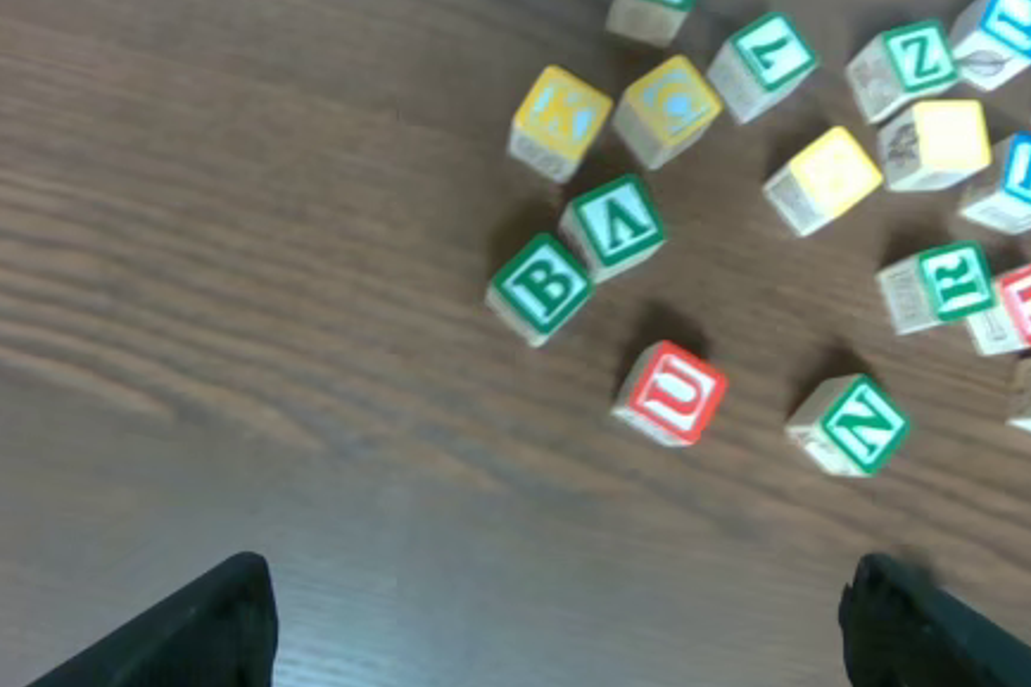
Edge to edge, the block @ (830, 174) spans 4.1 centimetres.
